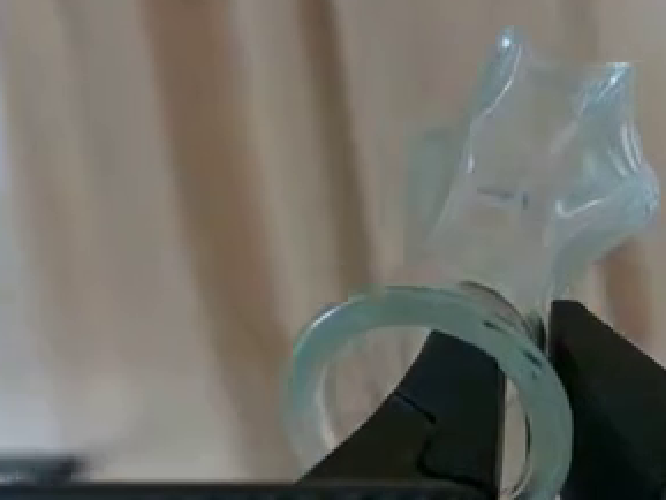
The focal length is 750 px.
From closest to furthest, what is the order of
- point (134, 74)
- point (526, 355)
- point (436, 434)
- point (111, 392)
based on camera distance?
point (436, 434)
point (526, 355)
point (134, 74)
point (111, 392)

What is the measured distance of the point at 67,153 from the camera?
0.359 meters

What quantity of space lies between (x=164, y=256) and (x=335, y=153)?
0.095 m

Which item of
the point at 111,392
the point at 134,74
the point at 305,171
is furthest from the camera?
the point at 111,392

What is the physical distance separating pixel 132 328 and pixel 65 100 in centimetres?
10.7

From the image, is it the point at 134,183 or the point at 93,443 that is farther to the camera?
the point at 93,443

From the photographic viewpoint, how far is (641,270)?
26.0 cm

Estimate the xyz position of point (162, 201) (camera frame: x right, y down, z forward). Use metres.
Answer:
(-0.073, -0.022, 0.343)

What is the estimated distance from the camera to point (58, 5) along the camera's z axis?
0.348 m

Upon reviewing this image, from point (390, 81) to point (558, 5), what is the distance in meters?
0.071

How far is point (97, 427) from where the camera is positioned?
0.380 m

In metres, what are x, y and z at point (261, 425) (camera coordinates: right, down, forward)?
(-0.030, 0.076, 0.341)

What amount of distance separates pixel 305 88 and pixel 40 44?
0.434 ft

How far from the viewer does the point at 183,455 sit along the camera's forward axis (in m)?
0.362

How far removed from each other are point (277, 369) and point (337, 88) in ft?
0.403

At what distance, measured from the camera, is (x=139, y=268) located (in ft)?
1.161

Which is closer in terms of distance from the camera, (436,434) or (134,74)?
(436,434)

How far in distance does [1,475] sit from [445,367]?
1.265 ft

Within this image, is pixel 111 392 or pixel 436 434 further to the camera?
pixel 111 392

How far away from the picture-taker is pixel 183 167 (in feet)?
1.099

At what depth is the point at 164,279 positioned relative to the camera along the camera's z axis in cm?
34.9

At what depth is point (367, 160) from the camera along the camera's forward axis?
0.980 ft

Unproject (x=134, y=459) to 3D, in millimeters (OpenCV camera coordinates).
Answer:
(-90, 97, 374)
